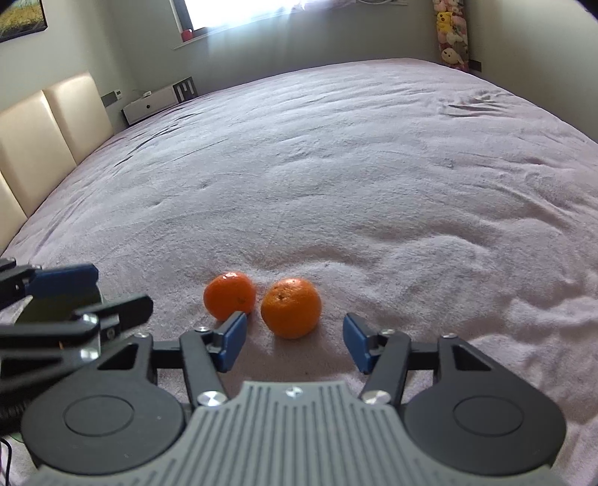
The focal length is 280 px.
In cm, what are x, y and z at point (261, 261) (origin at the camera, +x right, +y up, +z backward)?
(-3.4, -1.0, -29.0)

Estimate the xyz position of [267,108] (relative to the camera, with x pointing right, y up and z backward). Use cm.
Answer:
(-8.2, 42.3, -74.8)

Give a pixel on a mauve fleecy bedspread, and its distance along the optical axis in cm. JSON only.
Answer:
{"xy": [374, 187], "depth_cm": 33.3}

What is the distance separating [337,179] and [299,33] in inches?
77.93

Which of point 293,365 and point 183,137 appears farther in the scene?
point 183,137

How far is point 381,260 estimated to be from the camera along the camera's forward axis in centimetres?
25.3

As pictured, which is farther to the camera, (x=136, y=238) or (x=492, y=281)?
(x=136, y=238)

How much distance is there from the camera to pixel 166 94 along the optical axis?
1.586m

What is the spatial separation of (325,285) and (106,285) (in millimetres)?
303

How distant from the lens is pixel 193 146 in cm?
65.7

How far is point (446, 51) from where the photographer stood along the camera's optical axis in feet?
5.098

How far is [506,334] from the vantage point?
0.543 ft

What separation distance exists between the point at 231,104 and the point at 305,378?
1.020 meters

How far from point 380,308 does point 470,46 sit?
2487mm

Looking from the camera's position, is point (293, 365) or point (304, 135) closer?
point (293, 365)

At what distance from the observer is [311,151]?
45.3 cm

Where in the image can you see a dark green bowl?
(56,305)

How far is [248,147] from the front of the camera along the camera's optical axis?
53.9 centimetres

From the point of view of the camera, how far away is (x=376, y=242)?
270mm
